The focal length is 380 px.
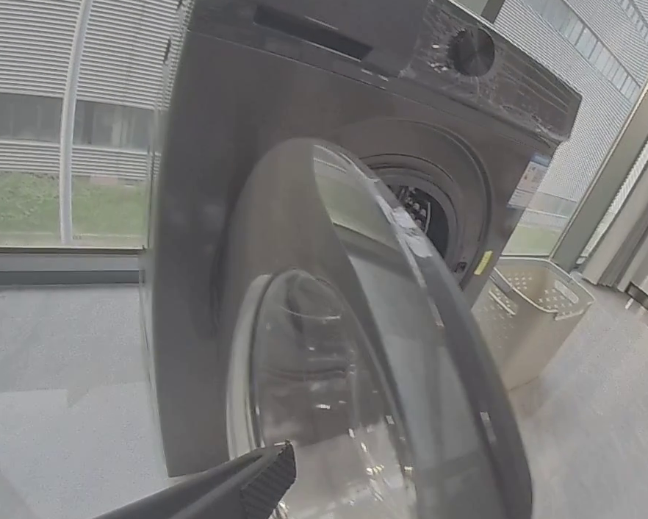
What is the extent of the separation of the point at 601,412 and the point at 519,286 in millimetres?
562

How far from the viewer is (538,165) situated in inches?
22.57

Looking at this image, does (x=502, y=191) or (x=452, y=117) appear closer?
(x=452, y=117)

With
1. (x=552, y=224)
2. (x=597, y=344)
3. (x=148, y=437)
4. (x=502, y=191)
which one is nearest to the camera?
(x=502, y=191)

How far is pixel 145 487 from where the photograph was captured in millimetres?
647

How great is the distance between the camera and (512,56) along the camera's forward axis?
1.394ft

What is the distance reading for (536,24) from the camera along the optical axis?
104.4cm

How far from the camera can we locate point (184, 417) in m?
0.584

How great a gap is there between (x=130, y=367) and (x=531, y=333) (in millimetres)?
983

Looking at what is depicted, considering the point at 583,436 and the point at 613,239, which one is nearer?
the point at 583,436

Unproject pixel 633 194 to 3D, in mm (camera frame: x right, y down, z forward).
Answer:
(1880, -425, 1819)

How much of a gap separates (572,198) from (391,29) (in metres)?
2.044

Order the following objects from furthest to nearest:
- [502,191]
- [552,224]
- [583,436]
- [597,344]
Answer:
1. [552,224]
2. [597,344]
3. [583,436]
4. [502,191]

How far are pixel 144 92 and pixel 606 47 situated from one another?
1.758 m

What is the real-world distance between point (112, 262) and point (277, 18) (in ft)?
3.134

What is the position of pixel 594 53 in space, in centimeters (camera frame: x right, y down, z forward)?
(108.9, -92.1, 122.3)

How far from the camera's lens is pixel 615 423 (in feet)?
3.271

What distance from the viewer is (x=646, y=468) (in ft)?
2.712

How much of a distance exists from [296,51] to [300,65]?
1.4cm

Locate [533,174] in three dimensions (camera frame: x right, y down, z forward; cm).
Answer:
(35.1, -15.1, 58.1)

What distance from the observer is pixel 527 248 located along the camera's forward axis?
78.36 inches

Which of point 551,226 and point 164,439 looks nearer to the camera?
point 164,439

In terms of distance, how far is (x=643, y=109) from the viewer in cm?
159.6
